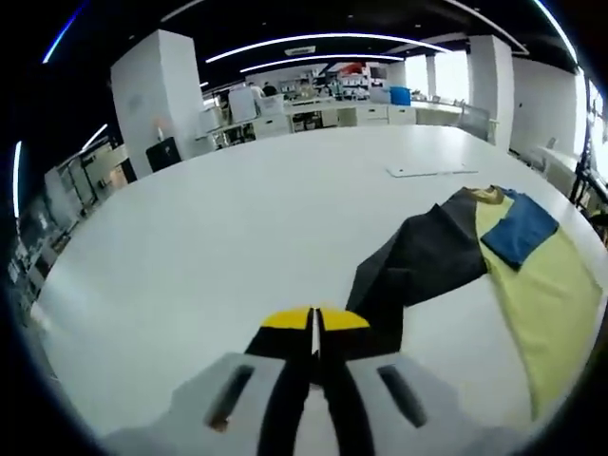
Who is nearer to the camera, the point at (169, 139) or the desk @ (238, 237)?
the desk @ (238, 237)

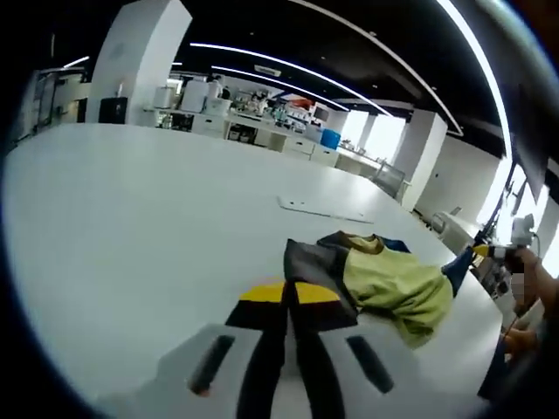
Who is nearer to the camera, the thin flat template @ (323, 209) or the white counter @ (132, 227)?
the white counter

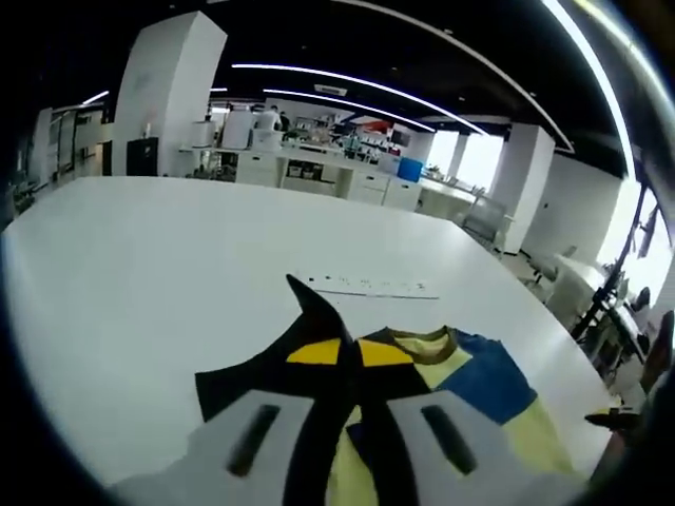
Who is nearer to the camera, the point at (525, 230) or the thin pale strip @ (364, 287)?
the thin pale strip @ (364, 287)

